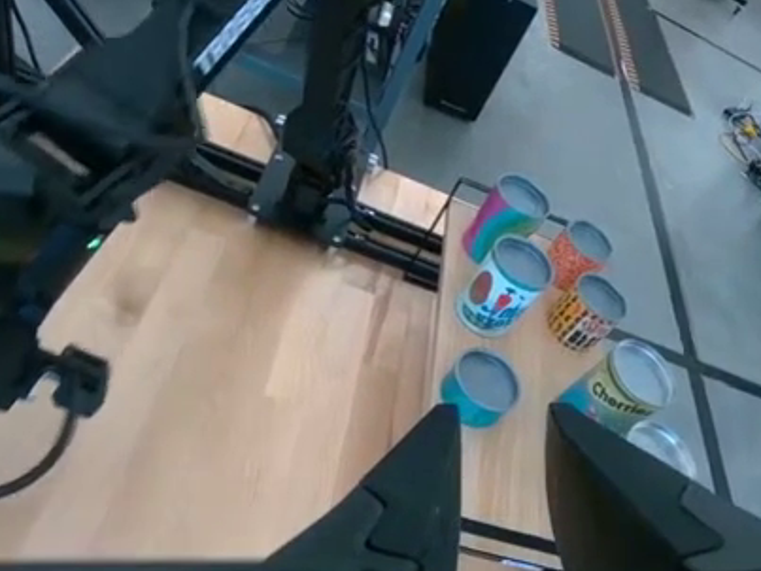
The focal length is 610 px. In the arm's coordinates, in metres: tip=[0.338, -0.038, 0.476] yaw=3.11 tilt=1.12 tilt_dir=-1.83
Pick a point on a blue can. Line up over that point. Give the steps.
Blue can: at (482, 380)
Going straight down, the gripper lands: below the picture
Offset right in the picture: about 0.166 m
Offset up in the picture: about 0.254 m
Picture right, in the arm's axes = (cos(yaw), sin(yaw)) = (cos(3.11), sin(3.11)) = (-1.000, 0.032)
Picture up, in the arm's axes = (-sin(yaw), cos(yaw)) = (-0.032, -1.000)
Move = offset right * picture right + offset up * picture up = 0.166 * (-1.000, 0.032) + 0.254 * (-0.032, -1.000) = (-0.174, -0.249) m
Target = tip + move = (0.338, -0.038) + (-0.174, -0.249) = (0.164, -0.287) m
Distance to move = sqrt((-0.174)^2 + (-0.249)^2) = 0.304 m
Lined up to begin with (within 0.02 m)? 0.304 >= 0.02, so no
